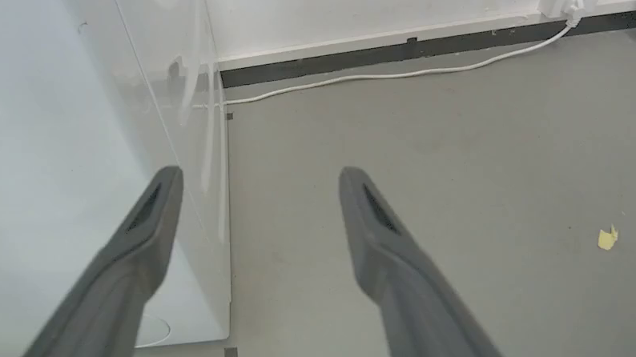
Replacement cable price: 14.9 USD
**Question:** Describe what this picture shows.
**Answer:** An open grey gripper is held over a grey floor, with a glossy white appliance-like object on the left, a white cable running along the wall, and a small yellow scrap on the right.

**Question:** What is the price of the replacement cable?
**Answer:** The replacement cable costs 14.9 USD.

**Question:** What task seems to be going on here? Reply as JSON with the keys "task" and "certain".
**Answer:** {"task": "unclear; possibly picking up litter from the floor", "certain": false}

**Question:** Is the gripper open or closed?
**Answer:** It is open.

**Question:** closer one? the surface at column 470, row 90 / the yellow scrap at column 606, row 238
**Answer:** the yellow scrap at column 606, row 238

